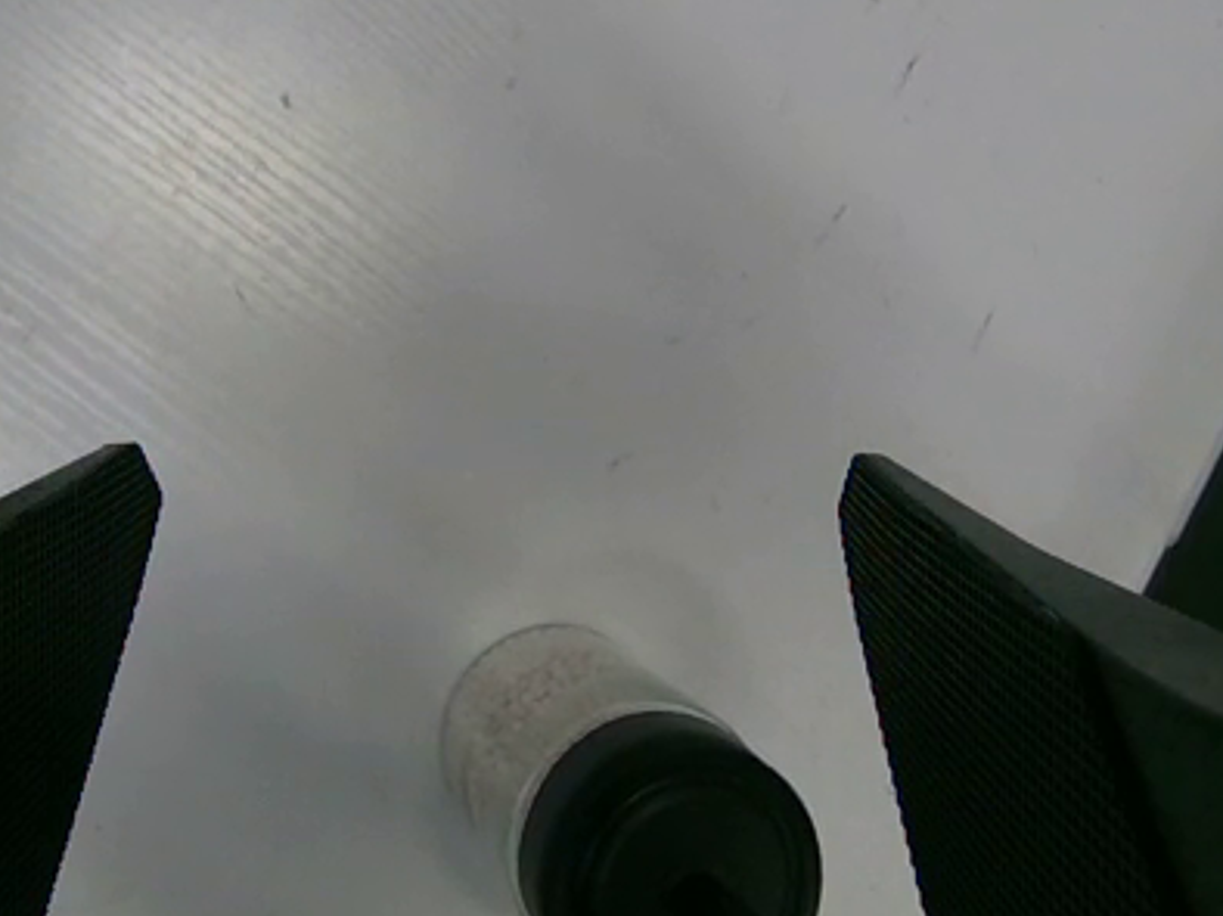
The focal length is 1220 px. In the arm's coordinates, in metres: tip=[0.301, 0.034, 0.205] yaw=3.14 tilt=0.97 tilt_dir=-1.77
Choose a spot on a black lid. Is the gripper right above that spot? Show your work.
Black lid: at (672, 849)
Where the gripper would land: (327, 434)
Offset right in the picture ~ 0.060 m
Offset up in the picture ~ -0.081 m
Picture right, in the arm's axes = (cos(yaw), sin(yaw)) = (cos(3.14), sin(3.14)) = (-1.000, 0.002)
Picture up, in the arm's axes = (-sin(yaw), cos(yaw)) = (-0.002, -1.000)
Move = offset right * picture right + offset up * picture up = 0.060 * (-1.000, 0.002) + (-0.081) * (-0.002, -1.000) = (-0.060, 0.081) m
Goal = tip + move = (0.301, 0.034) + (-0.060, 0.081) = (0.241, 0.115) m
Distance to move = sqrt((-0.060)**2 + 0.081**2) = 0.101 m
Lined up (within 0.02 m)? 0.101 >= 0.02, so no
